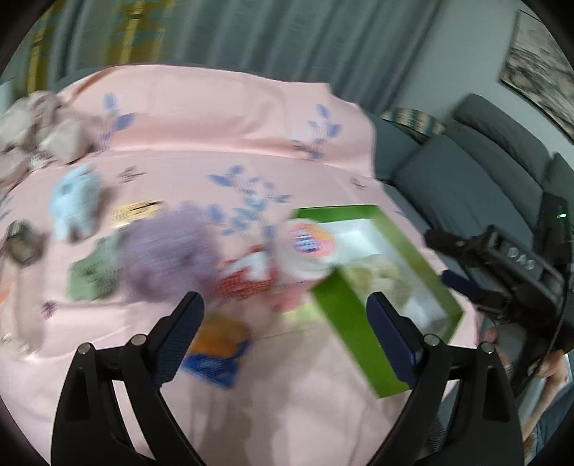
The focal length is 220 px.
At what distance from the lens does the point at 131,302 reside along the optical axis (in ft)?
0.64

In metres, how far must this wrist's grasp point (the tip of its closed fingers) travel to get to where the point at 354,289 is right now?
0.12

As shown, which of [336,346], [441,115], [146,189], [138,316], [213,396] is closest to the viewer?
[213,396]

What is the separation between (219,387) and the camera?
0.564 feet

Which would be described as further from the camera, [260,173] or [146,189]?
[260,173]

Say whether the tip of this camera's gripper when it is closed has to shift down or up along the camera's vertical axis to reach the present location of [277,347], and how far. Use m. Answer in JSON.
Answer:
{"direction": "down", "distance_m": 0.093}

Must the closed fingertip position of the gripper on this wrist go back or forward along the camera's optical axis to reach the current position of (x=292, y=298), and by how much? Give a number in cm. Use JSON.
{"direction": "forward", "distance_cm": 11.2}

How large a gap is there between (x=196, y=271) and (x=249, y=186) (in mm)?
250

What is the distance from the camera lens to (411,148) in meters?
0.85

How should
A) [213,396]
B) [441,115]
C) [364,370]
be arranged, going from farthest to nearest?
[441,115] → [364,370] → [213,396]

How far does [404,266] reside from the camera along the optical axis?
1.190 ft

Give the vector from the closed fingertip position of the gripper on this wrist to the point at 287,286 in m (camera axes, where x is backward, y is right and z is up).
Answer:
(-0.090, 0.000, -0.018)

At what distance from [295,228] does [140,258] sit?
17.3cm

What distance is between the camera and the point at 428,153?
0.74 m

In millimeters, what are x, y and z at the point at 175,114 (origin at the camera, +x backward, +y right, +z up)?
(-422, -270, 289)

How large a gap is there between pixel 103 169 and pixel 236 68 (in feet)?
2.43

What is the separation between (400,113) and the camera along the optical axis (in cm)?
88.3

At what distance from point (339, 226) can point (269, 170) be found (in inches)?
8.62

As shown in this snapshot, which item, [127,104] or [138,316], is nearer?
[138,316]

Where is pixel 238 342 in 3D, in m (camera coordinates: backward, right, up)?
(-0.189, -0.047, -0.104)

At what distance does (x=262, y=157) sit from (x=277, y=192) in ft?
0.49

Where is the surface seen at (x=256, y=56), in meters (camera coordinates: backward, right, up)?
(-0.733, -0.136, 0.787)

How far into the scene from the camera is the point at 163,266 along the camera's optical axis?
0.698 feet

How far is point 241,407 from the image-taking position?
163mm

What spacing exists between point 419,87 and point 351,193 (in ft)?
3.84

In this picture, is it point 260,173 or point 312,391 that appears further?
point 260,173

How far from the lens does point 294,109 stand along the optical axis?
0.56 metres
